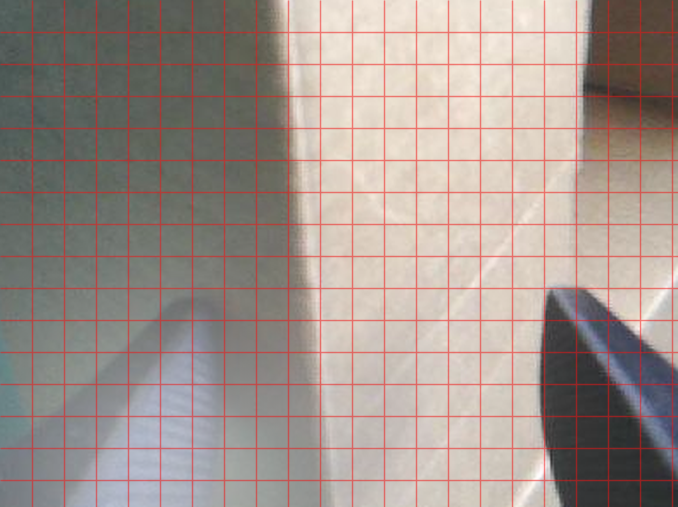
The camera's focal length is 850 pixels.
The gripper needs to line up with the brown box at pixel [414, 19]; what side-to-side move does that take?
Right 0.004 m.

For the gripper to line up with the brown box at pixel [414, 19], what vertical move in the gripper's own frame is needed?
Up 0.045 m.

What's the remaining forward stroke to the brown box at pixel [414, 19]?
Approx. 0.012 m.

